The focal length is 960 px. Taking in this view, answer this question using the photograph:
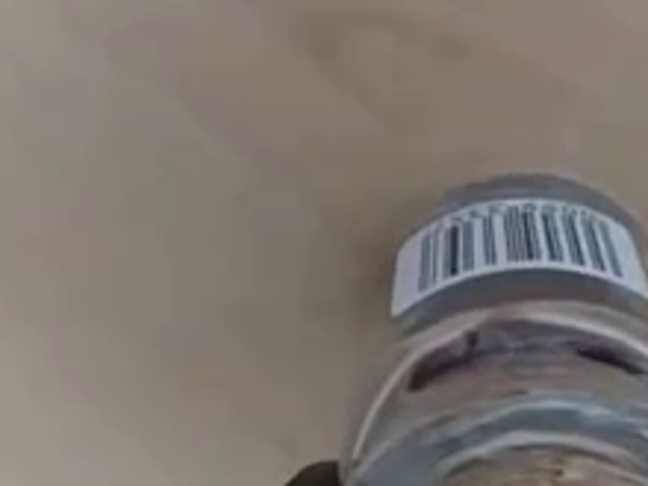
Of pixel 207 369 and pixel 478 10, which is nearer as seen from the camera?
pixel 478 10

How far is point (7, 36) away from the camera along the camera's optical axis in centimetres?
12.0

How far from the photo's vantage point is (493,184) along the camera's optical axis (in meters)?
0.12

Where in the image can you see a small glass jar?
(525, 469)

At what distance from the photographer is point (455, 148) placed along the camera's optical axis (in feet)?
0.39

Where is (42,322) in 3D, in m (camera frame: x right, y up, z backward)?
(-0.038, -0.011, -0.137)

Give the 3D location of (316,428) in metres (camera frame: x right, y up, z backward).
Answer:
(-0.001, -0.027, -0.138)

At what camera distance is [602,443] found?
7.5cm

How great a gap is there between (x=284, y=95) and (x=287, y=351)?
36mm

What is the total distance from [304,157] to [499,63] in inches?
1.04

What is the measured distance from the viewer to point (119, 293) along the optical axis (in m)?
0.13

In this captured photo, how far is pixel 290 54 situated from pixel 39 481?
0.08 metres

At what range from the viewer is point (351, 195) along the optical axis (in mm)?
122

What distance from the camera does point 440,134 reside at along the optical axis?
0.12 metres

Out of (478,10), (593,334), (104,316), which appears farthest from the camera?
(104,316)

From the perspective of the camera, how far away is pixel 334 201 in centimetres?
12.3

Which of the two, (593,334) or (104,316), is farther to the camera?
(104,316)

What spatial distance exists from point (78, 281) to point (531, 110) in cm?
6.4
